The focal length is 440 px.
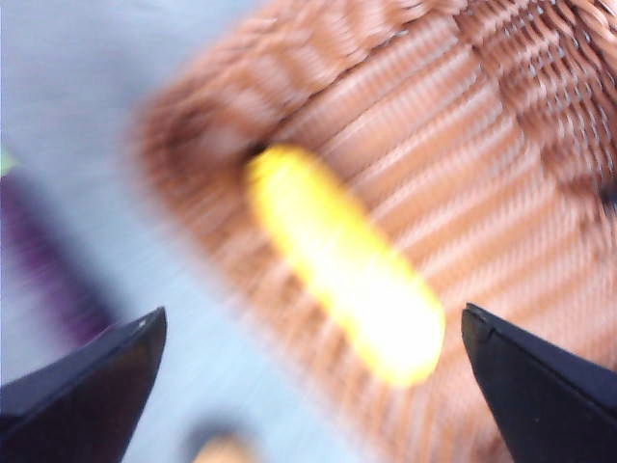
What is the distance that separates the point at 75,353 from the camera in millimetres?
87

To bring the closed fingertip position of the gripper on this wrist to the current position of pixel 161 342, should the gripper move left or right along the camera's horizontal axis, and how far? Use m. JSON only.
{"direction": "left", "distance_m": 0.039}

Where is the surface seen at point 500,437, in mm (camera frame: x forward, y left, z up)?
(76, -32, -35)

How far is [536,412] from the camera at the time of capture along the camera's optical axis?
6.5 cm

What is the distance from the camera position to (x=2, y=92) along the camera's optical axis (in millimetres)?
273

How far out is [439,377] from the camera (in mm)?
100

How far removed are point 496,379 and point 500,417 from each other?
13 millimetres

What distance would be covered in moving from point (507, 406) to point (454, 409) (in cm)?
1.8

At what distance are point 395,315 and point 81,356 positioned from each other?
17.4 cm

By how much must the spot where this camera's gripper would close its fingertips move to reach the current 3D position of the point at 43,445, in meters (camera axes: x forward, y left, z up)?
(-0.080, 0.032, 0.001)

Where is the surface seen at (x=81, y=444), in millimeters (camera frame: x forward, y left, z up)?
(61, 32, -29)

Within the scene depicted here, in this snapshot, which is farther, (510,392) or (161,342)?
(161,342)

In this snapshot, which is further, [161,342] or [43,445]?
[161,342]

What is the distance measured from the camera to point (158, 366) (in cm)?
9.4

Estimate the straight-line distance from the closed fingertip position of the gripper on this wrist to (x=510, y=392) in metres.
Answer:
0.062

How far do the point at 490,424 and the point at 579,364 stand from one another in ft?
0.065

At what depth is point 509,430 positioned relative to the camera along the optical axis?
73mm

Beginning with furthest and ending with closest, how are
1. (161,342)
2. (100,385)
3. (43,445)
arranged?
(161,342) → (100,385) → (43,445)

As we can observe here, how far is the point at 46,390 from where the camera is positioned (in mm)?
70

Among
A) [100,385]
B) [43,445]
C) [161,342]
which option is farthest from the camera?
[161,342]

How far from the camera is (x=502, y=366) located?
9.3 cm

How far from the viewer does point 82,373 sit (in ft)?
0.252

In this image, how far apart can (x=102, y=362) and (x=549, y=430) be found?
3.00 inches

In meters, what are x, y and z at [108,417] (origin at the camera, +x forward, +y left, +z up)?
(0.067, 0.031, -0.028)

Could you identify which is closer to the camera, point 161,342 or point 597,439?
point 597,439
